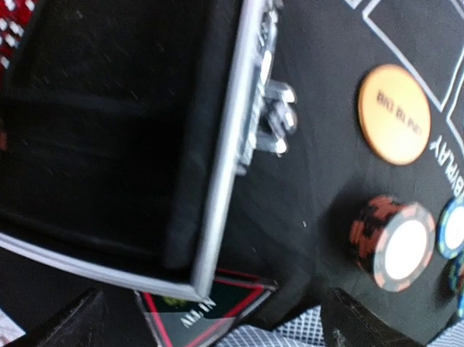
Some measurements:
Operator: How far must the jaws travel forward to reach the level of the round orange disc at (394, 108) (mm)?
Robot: 48 mm
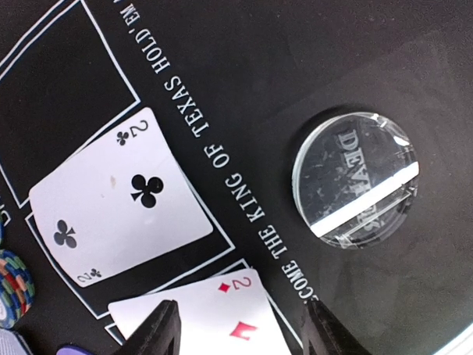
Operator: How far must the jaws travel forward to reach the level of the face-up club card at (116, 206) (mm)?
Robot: 31 mm
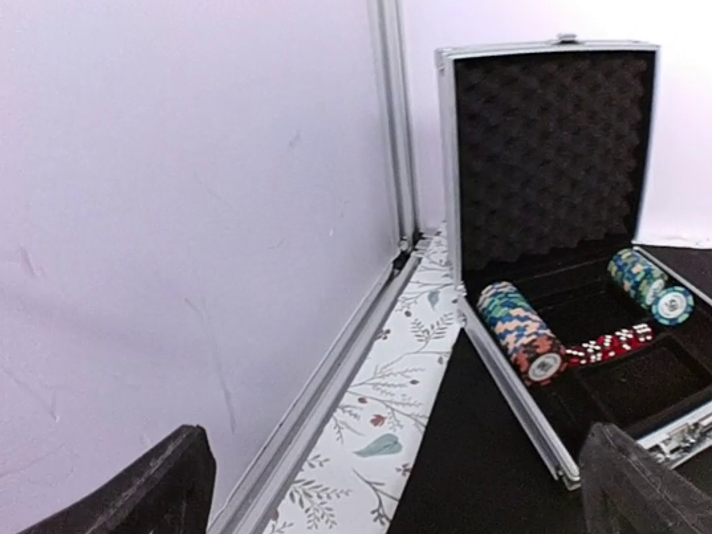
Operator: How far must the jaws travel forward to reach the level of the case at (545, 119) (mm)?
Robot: 285 mm
